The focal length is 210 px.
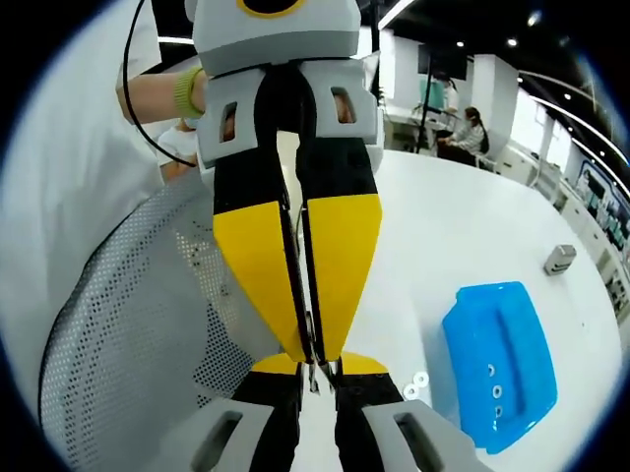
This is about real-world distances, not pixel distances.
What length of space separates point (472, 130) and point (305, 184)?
2364 mm

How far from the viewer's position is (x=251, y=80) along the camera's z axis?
0.207ft

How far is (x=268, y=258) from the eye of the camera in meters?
0.060

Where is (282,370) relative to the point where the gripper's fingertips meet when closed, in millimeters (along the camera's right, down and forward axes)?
(-19, -10, -46)

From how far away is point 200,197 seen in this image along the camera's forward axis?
160mm

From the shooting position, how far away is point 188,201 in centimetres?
15.1

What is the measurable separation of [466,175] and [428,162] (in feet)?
0.445

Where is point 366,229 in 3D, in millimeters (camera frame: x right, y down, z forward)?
(15, -7, 61)

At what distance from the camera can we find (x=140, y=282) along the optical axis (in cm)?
11.5

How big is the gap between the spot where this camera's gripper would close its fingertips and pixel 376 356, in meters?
0.081

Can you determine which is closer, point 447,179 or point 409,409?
point 409,409

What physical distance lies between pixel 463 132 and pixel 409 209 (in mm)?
2042

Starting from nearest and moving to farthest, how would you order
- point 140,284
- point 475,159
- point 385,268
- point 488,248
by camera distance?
point 140,284 → point 385,268 → point 488,248 → point 475,159

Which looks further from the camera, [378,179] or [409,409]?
[378,179]

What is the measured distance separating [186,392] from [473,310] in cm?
30.6

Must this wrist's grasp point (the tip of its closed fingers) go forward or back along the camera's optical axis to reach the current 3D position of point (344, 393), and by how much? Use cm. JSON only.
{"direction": "back", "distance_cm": 6.1}

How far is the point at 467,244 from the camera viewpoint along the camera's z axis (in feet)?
0.930

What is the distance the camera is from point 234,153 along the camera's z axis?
6.2cm

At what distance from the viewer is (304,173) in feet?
0.202

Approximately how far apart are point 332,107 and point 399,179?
438 millimetres

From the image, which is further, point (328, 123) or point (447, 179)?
point (447, 179)

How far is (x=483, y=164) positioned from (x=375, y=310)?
230.9cm

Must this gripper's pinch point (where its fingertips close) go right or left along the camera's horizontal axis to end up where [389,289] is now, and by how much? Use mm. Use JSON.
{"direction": "right", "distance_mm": 80}

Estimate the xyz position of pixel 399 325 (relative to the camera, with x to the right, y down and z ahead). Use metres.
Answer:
(0.086, 0.077, 0.197)

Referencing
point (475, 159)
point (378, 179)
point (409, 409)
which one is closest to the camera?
point (409, 409)

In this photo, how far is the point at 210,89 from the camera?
63 millimetres

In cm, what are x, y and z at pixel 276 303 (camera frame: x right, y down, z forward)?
(-1.3, 1.6, 6.2)
